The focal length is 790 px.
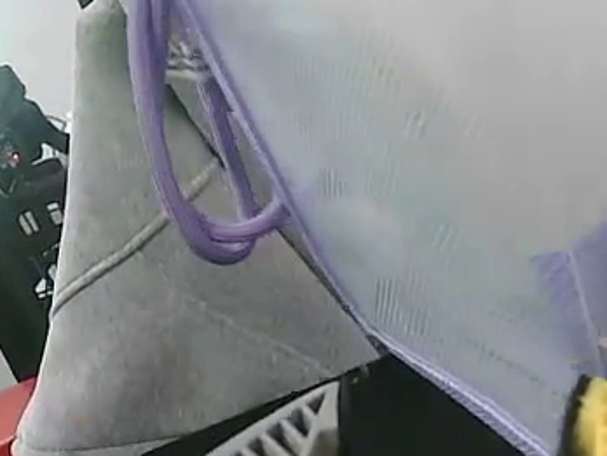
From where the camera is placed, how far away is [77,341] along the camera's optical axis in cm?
44.5

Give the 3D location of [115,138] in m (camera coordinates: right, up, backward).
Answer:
(-0.099, 0.047, -0.433)

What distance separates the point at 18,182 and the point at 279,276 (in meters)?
0.89

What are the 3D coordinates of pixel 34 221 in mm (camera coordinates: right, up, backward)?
(-401, 11, -1240)

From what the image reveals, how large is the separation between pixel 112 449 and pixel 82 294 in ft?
0.28

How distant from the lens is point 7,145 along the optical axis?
1.23 meters

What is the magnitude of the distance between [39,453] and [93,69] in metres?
0.21

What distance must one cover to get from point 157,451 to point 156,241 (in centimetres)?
11.2

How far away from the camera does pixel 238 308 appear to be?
1.446ft

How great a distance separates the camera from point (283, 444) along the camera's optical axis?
0.10 meters

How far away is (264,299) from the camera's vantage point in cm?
44.3

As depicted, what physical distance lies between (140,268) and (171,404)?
7.5cm

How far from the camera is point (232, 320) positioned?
0.44m

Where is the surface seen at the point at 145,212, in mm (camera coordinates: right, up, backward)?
(-83, 8, -431)

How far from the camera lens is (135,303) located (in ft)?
1.43

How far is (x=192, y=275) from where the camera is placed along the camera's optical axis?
1.422ft

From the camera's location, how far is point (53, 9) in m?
2.18

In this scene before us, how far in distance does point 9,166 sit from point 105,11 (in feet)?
2.80
